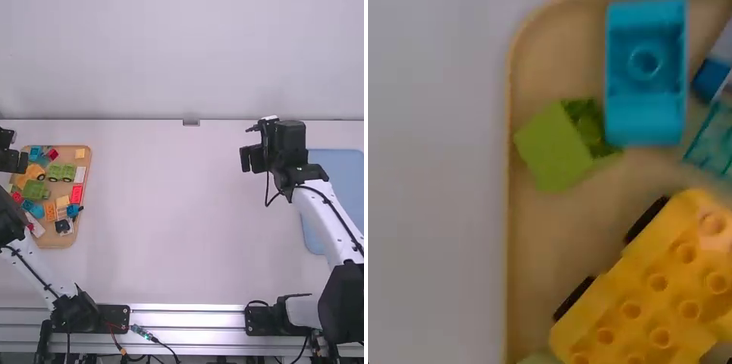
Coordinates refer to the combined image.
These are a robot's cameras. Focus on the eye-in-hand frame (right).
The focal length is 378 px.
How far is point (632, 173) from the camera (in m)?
0.185
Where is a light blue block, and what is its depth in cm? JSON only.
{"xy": [645, 72], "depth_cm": 16.1}
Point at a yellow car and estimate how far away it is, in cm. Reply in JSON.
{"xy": [661, 298], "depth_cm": 16.0}
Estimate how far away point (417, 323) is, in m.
0.222
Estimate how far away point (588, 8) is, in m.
0.187
